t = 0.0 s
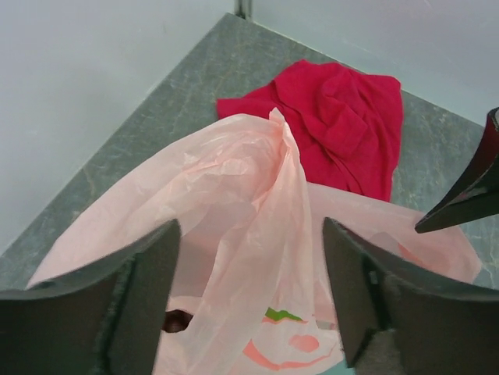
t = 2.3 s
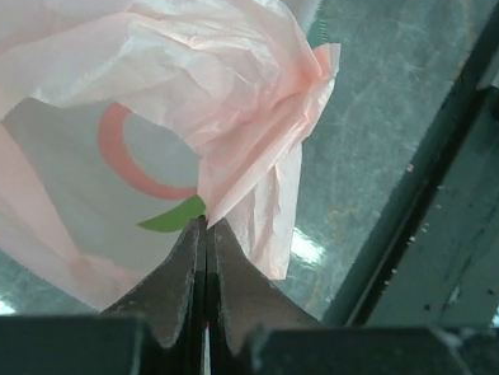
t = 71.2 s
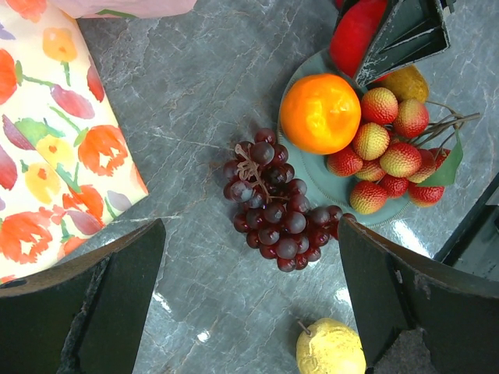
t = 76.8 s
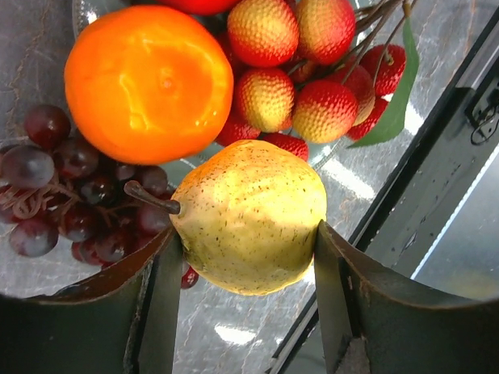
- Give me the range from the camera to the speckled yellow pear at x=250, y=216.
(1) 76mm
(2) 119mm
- 2
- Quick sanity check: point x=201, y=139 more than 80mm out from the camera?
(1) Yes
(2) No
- 1
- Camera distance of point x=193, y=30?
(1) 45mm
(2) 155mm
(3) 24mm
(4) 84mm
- 2
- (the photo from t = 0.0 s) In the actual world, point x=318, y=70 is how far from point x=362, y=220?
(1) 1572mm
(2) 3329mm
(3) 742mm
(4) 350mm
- 4
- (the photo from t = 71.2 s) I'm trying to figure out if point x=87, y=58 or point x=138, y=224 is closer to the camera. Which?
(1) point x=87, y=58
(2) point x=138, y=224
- 1
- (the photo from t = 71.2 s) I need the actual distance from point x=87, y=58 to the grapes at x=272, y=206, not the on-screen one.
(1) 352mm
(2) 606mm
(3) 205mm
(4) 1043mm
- 3
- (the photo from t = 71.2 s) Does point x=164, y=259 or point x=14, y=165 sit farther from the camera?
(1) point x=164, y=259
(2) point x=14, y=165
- 1
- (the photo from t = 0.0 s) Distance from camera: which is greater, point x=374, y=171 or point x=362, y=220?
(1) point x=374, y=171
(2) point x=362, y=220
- 1
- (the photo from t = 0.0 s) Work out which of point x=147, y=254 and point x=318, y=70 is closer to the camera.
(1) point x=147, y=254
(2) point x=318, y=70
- 1
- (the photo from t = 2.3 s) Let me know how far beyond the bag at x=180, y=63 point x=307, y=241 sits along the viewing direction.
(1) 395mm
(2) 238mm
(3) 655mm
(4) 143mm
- 2
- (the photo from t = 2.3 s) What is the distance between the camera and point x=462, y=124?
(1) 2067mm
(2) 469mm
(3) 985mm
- 2
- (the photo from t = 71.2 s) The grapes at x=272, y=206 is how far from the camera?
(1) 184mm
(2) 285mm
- 2
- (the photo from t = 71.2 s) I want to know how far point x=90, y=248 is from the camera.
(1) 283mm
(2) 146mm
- 1
